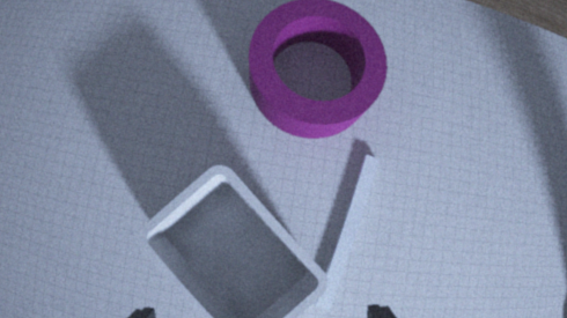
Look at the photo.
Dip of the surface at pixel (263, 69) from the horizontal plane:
0°
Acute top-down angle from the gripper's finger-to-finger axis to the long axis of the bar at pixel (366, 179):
68°
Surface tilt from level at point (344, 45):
90°
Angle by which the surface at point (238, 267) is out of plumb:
90°
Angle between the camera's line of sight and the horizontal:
79°
